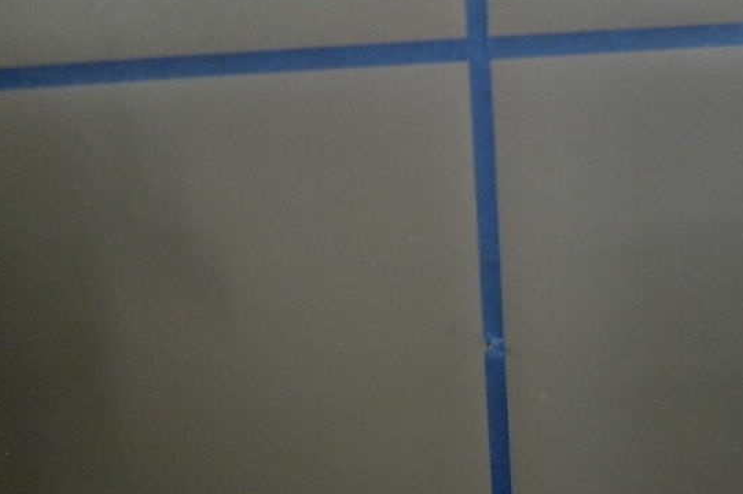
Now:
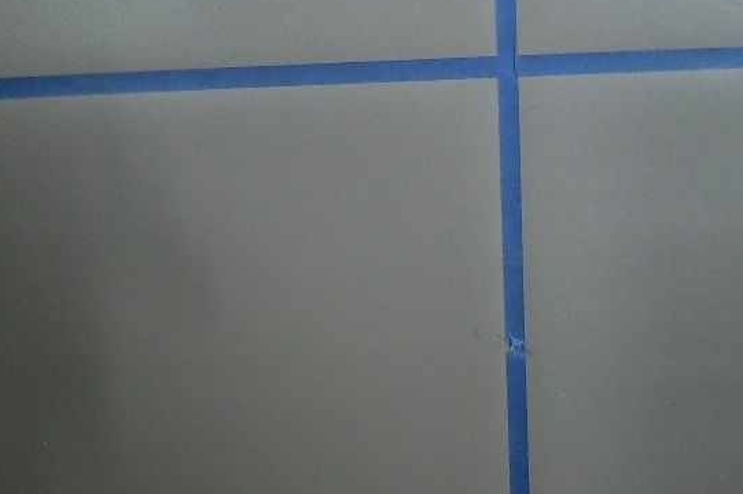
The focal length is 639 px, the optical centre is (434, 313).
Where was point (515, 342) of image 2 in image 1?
[494, 341]
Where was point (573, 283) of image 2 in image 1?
[553, 278]
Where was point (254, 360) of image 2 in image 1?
[223, 364]
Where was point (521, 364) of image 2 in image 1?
[500, 363]
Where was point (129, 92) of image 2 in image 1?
[81, 86]
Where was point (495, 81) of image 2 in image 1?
[466, 65]
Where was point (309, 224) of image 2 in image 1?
[275, 221]
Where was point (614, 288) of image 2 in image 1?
[597, 283]
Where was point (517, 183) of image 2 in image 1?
[492, 174]
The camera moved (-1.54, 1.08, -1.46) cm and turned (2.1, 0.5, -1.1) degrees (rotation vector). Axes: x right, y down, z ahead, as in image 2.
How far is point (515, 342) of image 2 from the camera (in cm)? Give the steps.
In image 1: (494, 341)
Lens distortion: small
Corrected for the turn = (494, 341) rotated by (-2.1, -0.5, 1.1) degrees = (488, 366)
Parallax in x = 488 - 515 = -27 px
Pixels from centre = 488 - 434 = 54 px
Depth = (focal length * move right - pixels from centre * move ahead) / parallax = (639 * (-1.54) - 54 * (-1.46)) / (-27) = (-984.06 - (-78.84)) / (-27) = -905.22 / (-27) = 33.5 cm
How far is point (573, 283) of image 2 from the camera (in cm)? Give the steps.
In image 1: (553, 278)
Lens distortion: small
Corrected for the turn = (553, 278) rotated by (-2.1, -0.5, 1.1) degrees = (548, 304)
Parallax in x = 548 - 573 = -25 px
Pixels from centre = 548 - 434 = 114 px
Depth = (focal length * move right - pixels from centre * move ahead) / parallax = (639 * (-1.54) - 114 * (-1.46)) / (-25) = (-984.06 - (-166.44)) / (-25) = -817.62 / (-25) = 32.7 cm
